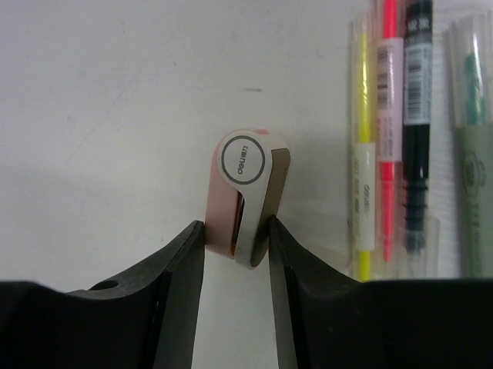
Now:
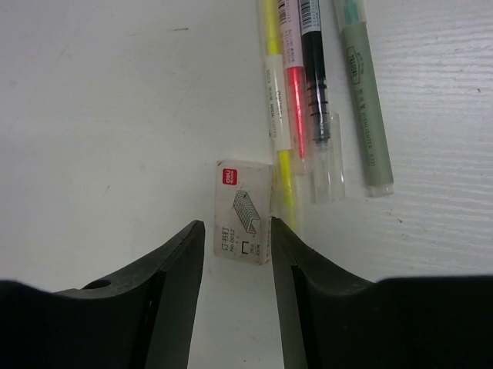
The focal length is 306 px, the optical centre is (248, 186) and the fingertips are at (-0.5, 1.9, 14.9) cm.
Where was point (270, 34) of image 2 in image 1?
[364, 118]
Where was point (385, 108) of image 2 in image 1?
out of view
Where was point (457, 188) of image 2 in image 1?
out of view
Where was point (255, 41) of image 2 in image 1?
[342, 120]
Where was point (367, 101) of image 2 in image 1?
[483, 218]
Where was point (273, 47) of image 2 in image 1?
[366, 134]
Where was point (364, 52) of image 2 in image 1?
[488, 161]
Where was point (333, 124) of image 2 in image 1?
[430, 230]
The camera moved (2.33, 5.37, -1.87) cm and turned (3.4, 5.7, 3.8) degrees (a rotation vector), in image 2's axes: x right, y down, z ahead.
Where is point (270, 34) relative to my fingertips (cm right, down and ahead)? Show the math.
In image 1: (364, 118)
Lens distortion: small
Corrected for the turn = (364, 118) rotated by (-3.4, -5.7, -3.8) degrees = (325, 132)
Disparity in y = 132 - 34 = 98 px
Pixels from centre = 132 - 186 = -54 px
Depth = (focal length × move down - pixels from centre × move ahead) / disparity = (306 × 5.37 - (-54) × (-1.87)) / 98 = (1643.22 - 100.98) / 98 = 1542.24 / 98 = 15.7 cm
Right of the camera = (x - centre x) × depth / focal length = (270 - 248) × 15.7 / 306 = 1.1 cm
Down from the camera = (y - centre y) × depth / focal length = (34 - 186) × 15.7 / 306 = -7.8 cm
From the fingertips = (right, down, depth) - fingertips = (1.1, -7.8, 15.7) - (-0.5, 1.9, 14.9) = (1.6, -9.7, 0.8) cm
Between the fingers? no
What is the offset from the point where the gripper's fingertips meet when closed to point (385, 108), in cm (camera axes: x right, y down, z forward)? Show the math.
In image 1: out of view, so can't triangulate
Depth ≈ 14.6 cm
Right of the camera = (x - centre x) × depth / focal length = (385 - 248) × 14.6 / 306 = 6.5 cm
Down from the camera = (y - centre y) × depth / focal length = (108 - 186) × 14.6 / 306 = -3.7 cm
From the fingertips = (right, down, depth) - fingertips = (6.5, -3.7, 14.6) - (-0.5, 1.9, 14.9) = (7.0, -5.6, -0.3) cm
Between the fingers? no
